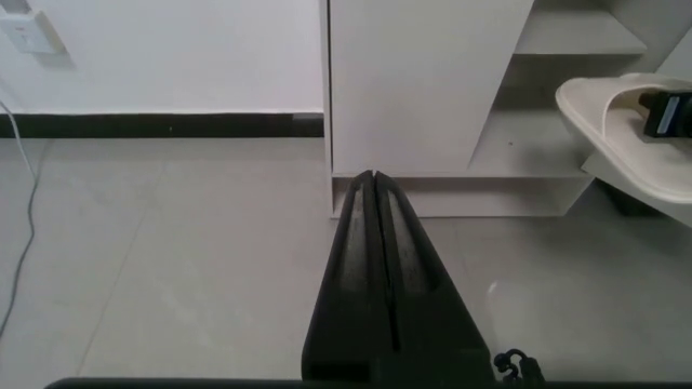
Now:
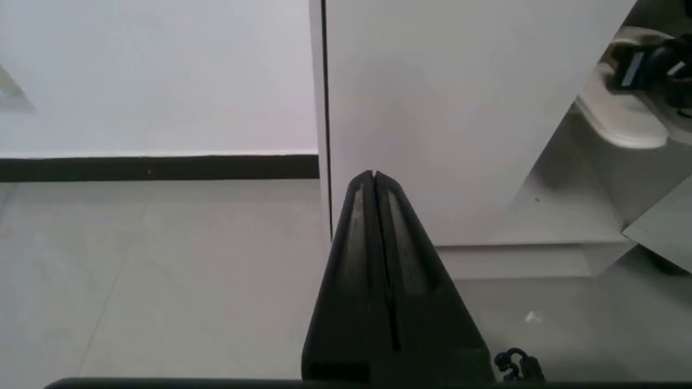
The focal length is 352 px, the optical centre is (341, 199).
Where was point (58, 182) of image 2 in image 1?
[90, 139]
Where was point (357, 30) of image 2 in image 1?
out of view
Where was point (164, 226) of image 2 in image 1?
[185, 174]
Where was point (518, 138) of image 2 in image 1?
[479, 67]
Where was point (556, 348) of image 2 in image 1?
[526, 270]
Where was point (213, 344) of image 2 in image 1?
[231, 265]
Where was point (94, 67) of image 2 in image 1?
[130, 29]
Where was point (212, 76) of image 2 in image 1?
[230, 38]
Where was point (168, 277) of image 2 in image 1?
[190, 214]
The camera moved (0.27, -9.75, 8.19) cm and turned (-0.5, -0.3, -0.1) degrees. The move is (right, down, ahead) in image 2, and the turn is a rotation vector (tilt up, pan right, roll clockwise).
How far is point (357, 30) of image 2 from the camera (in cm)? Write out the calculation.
Same point in image 1: out of view, so can't triangulate
Depth ≈ 22.5 cm
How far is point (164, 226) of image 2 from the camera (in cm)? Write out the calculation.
Same point in image 1: (185, 174)
Lens distortion: small
Corrected for the turn = (185, 174) rotated by (0.5, 0.3, 0.1) degrees = (187, 171)
Disparity in y = 171 − 226 = -55 px
Pixels from centre = 171 − 199 = -28 px
Depth = (focal length × move down − pixels from centre × move ahead) ÷ disparity = (352 × (-9.75) − (-28) × 8.19) ÷ (-55) = (-3432 − (-229.32)) ÷ (-55) = -3202.68 ÷ (-55) = 58.2 cm
